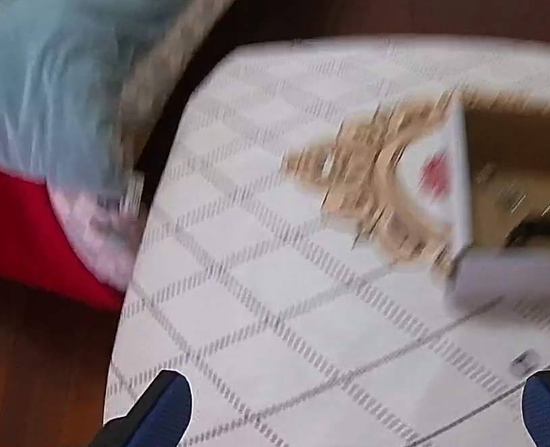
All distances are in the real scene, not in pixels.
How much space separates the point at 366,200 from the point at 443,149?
0.277 feet

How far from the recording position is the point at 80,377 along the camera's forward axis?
819 millimetres

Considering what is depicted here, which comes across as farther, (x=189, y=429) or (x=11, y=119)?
(x=11, y=119)

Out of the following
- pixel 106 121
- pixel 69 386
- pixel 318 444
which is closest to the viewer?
pixel 318 444

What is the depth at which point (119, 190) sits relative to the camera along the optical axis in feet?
1.490

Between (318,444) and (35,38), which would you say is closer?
(318,444)

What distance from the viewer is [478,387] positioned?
0.730 ft

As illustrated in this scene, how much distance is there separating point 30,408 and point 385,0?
64.95 inches

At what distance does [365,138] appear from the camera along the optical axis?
0.354 metres

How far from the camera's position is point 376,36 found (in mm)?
1181

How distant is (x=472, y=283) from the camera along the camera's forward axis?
22.8cm

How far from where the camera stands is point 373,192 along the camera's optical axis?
322mm

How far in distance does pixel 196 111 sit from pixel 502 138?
1.009 feet

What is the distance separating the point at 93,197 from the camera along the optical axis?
445 millimetres

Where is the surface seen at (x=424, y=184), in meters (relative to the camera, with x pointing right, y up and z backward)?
(0.117, 0.032, -0.313)

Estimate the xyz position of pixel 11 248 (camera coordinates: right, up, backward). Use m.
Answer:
(-0.448, -0.032, -0.595)

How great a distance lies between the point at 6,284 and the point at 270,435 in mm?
1111

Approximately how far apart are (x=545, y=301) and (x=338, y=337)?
0.147 metres

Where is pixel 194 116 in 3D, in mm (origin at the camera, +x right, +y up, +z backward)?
(-90, 114, -432)

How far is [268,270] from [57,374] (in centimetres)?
80.6

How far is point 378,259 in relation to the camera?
0.948 ft

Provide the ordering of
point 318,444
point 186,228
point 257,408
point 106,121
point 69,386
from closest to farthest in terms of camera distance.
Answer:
point 318,444, point 257,408, point 186,228, point 106,121, point 69,386

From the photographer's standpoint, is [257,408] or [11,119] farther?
[11,119]
